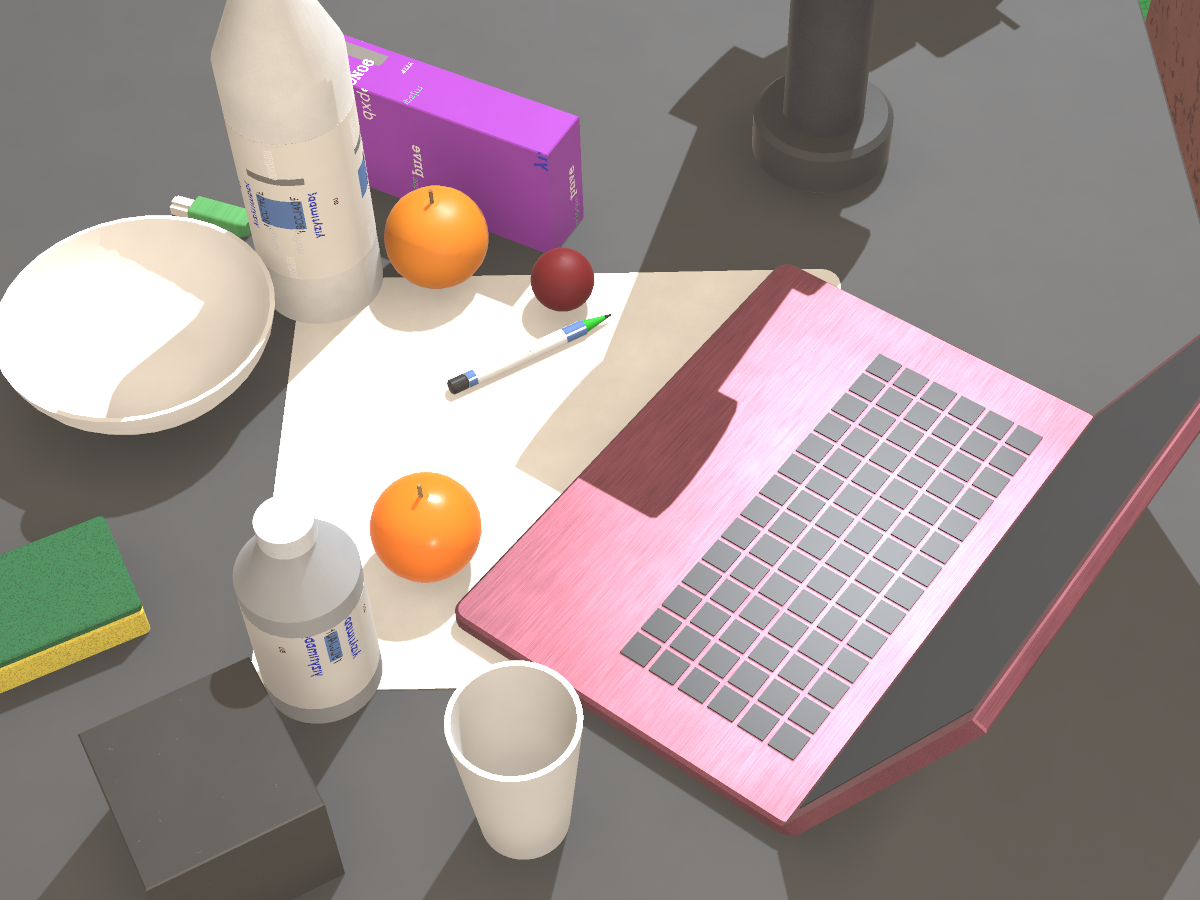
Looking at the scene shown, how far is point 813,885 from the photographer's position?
3.079 feet

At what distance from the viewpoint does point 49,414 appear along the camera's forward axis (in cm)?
108.5

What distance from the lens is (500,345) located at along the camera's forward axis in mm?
1168

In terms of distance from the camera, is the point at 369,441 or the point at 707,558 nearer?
the point at 707,558

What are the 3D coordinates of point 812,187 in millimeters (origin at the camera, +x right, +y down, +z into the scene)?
(140, -173, 1238)

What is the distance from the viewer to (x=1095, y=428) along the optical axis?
106.3cm

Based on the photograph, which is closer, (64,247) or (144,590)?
(144,590)

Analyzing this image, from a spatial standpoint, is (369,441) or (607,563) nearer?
(607,563)

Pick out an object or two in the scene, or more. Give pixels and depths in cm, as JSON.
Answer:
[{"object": "bowl", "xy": [136, 324], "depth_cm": 118.1}, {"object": "ball", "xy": [562, 279], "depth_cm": 115.4}]

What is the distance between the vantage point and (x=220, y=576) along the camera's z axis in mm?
1065

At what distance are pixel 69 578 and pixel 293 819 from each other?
0.23 m

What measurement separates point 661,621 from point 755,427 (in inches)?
5.81

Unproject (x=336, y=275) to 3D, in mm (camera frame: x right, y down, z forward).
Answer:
(-161, -107, 1154)

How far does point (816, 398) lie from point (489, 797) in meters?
0.35

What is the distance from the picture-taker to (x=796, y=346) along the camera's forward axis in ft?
3.76

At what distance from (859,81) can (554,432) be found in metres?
0.31

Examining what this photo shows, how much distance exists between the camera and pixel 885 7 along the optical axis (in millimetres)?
1365

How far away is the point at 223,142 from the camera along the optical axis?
4.237ft
